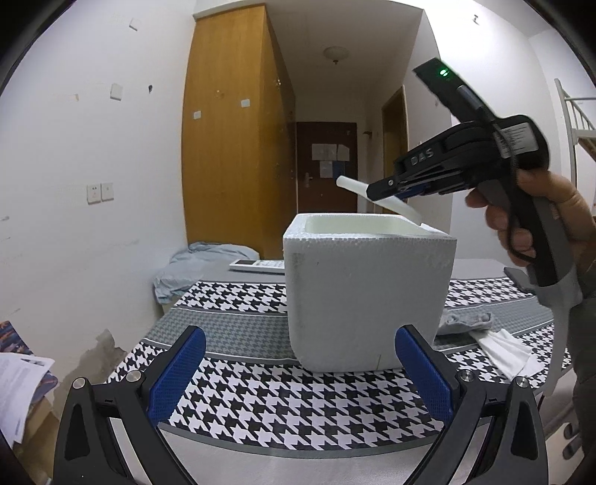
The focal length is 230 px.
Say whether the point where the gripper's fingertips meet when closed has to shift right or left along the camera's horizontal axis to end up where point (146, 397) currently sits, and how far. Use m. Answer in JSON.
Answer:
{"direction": "left", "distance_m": 0.053}

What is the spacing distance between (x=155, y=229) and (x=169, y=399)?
1.39 m

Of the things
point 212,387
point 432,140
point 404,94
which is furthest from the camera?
point 404,94

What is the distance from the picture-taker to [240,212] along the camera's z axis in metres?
1.48

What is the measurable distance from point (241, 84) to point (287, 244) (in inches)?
61.93

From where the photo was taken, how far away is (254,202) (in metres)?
1.45

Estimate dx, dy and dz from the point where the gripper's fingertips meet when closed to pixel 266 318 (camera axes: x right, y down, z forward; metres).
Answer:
(-0.055, 0.062, 0.234)

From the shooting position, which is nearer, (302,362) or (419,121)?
(302,362)

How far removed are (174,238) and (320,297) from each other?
147.6 cm

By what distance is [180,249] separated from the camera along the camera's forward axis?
1.47 m

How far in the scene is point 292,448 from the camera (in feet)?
0.50

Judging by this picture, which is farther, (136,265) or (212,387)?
(136,265)

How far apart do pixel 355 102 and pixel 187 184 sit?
3.36 meters

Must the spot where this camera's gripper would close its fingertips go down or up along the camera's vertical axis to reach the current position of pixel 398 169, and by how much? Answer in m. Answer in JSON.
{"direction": "up", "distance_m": 0.103}

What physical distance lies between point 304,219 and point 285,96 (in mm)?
2671

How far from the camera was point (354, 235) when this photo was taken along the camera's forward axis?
0.657ft

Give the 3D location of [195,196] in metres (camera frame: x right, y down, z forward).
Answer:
(-0.740, -0.445, 1.461)

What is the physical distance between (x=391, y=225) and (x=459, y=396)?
31.3 cm

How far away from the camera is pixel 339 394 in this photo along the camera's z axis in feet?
0.71

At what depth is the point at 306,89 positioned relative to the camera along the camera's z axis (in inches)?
119.71

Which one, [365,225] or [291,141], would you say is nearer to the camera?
[365,225]

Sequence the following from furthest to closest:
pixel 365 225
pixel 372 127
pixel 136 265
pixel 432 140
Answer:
1. pixel 372 127
2. pixel 136 265
3. pixel 365 225
4. pixel 432 140

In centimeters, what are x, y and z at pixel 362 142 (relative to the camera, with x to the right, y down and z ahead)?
(108.3, -201.2, 348.2)

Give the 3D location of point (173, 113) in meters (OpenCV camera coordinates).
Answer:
(-0.859, -0.999, 1.154)

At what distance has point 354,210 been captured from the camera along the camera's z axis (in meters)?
3.88

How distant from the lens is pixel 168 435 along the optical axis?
14.7 cm

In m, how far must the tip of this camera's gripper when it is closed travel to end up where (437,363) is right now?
0.08
